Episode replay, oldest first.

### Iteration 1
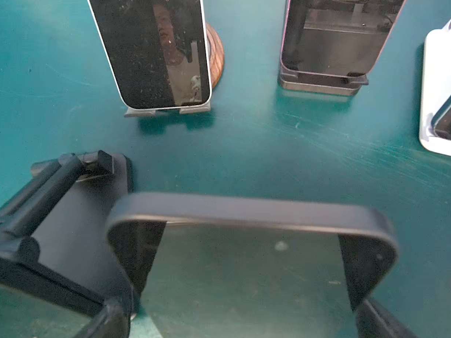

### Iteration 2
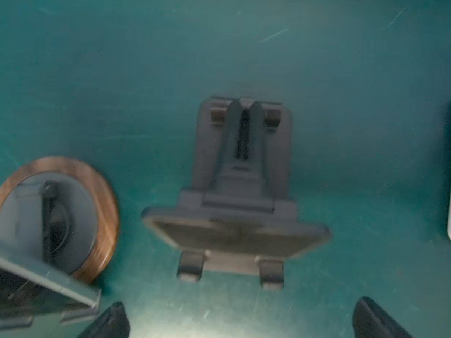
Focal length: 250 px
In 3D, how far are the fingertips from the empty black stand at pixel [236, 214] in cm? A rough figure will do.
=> ~4 cm.
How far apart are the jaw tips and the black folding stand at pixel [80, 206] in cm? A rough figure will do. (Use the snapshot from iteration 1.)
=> ~16 cm.
